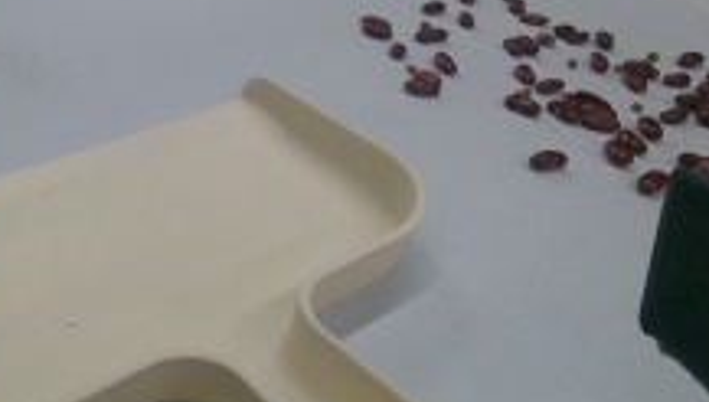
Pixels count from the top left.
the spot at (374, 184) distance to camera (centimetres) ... 23.4
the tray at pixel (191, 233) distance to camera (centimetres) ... 20.9
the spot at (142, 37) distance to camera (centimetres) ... 31.5
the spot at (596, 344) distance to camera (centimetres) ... 20.7
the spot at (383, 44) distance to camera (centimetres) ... 35.5
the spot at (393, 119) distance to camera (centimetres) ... 29.2
